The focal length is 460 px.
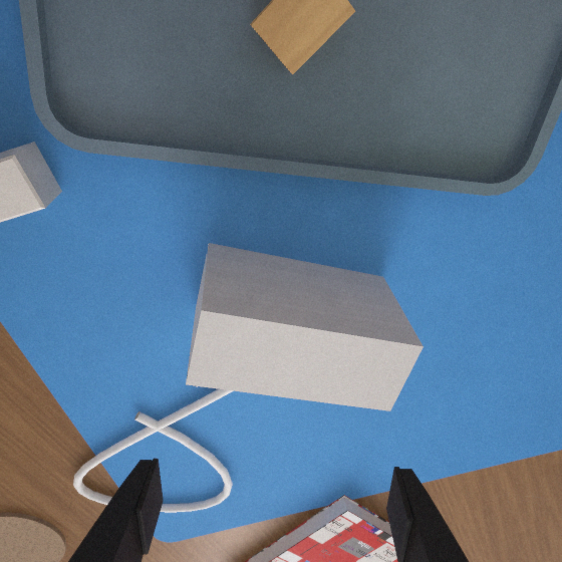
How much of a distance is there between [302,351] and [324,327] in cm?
1.8

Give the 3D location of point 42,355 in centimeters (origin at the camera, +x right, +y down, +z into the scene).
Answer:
(-17.0, 5.3, 32.6)

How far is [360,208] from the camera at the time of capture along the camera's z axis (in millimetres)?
291

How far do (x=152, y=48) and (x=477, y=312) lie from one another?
277 millimetres

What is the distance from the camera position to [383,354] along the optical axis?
25.2 cm

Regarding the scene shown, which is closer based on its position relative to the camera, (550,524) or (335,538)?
(335,538)

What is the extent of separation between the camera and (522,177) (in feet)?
0.907

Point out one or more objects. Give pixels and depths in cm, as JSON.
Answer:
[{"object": "coaster", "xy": [29, 539], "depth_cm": 42.5}, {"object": "block", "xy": [299, 331], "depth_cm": 23.9}]

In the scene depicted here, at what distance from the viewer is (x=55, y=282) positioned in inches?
11.75

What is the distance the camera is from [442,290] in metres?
0.329

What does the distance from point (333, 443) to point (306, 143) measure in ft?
0.858

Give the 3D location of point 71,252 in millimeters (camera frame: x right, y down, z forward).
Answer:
(-132, -18, 289)

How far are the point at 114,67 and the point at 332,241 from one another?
0.525ft

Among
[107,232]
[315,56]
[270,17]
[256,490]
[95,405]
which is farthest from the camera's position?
[256,490]

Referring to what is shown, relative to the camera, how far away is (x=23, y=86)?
0.787ft

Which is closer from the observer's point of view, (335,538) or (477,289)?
(477,289)

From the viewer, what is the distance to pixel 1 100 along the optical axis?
9.53 inches

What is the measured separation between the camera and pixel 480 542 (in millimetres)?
504
